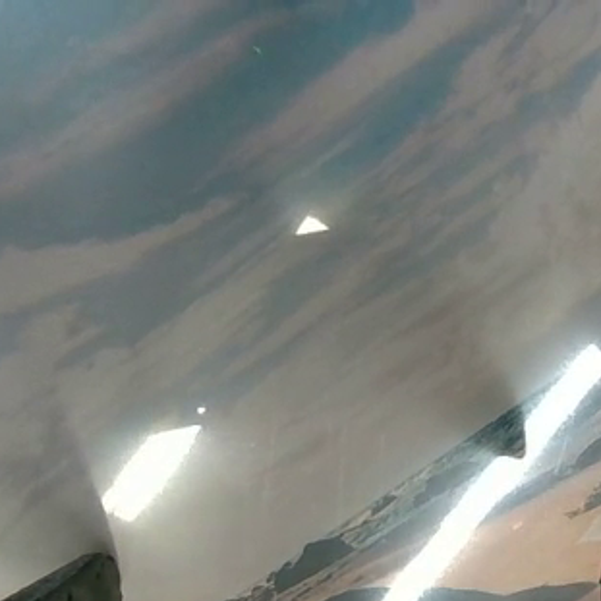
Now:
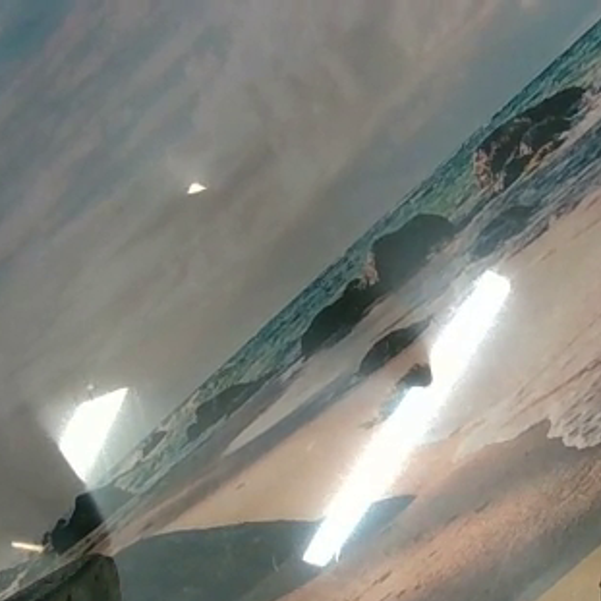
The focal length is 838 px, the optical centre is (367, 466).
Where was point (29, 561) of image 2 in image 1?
[251, 595]
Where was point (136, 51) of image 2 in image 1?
[457, 168]
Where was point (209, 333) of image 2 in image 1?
[456, 413]
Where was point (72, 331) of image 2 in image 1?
[343, 398]
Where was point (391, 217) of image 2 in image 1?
out of view
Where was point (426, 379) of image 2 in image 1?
out of view
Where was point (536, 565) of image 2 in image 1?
out of view
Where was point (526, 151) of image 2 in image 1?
out of view
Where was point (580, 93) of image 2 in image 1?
out of view
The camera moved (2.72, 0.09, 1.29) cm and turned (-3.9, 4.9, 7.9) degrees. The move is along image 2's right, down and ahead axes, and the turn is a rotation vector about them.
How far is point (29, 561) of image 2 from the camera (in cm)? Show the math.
Same point in image 1: (251, 595)
Lens distortion: small
Corrected for the turn = (251, 595) rotated by (3.9, -4.9, -7.9) degrees = (194, 558)
Disparity in x = 194 - 29 = 165 px
Pixels from centre = 194 - 367 = -173 px
Depth = (focal length * move right - pixels from centre * move ahead) / disparity = (838 * 2.72 - (-173) * 1.29) / 165 = (2279.36 - (-223.17)) / 165 = 2502.53 / 165 = 15.2 cm
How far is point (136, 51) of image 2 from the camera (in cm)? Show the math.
Same point in image 1: (457, 168)
Lens distortion: small
Corrected for the turn = (457, 168) rotated by (3.9, -4.9, -7.9) degrees = (340, 98)
Disparity in x = 340 - 136 = 204 px
Pixels from centre = 340 - 367 = -27 px
Depth = (focal length * move right - pixels from centre * move ahead) / disparity = (838 * 2.72 - (-27) * 1.29) / 204 = (2279.36 - (-34.83)) / 204 = 2314.19 / 204 = 11.3 cm
